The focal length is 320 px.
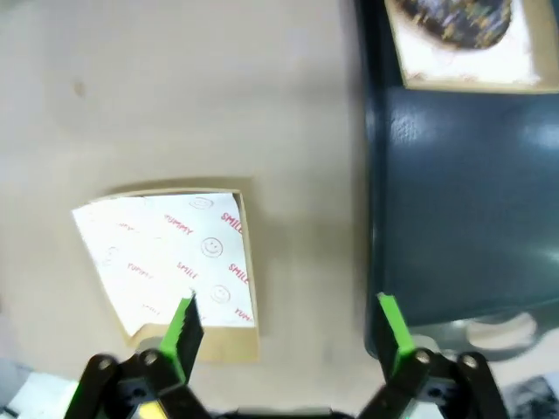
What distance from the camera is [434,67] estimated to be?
6.85 inches

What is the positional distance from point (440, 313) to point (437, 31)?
0.224 meters

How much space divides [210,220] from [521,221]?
0.851 feet

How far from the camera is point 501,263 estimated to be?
0.227 metres

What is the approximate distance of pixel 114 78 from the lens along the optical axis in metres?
0.212

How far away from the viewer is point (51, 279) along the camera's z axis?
27.9cm

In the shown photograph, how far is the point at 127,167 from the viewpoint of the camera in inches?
9.20

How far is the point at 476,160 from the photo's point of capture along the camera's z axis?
0.203m

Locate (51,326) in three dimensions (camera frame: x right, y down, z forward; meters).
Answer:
(-0.285, 0.135, 0.304)

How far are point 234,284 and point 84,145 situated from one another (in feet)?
0.580

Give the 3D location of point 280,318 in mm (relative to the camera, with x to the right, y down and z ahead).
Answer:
(0, 87, 264)

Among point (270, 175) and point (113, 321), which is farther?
point (113, 321)

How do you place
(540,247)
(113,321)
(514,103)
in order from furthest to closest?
1. (113,321)
2. (540,247)
3. (514,103)

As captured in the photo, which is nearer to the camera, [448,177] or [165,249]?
[448,177]

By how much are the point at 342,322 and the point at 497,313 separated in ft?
0.507

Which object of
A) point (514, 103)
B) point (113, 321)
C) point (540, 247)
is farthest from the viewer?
point (113, 321)

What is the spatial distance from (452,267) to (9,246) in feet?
1.517

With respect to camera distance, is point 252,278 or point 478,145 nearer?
point 478,145

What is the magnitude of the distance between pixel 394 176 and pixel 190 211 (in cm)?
15.0

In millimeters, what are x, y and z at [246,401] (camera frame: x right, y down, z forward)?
(-37, 201, 305)

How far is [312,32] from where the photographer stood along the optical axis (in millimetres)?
193

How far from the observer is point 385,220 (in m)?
0.222

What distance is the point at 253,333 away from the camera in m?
0.266
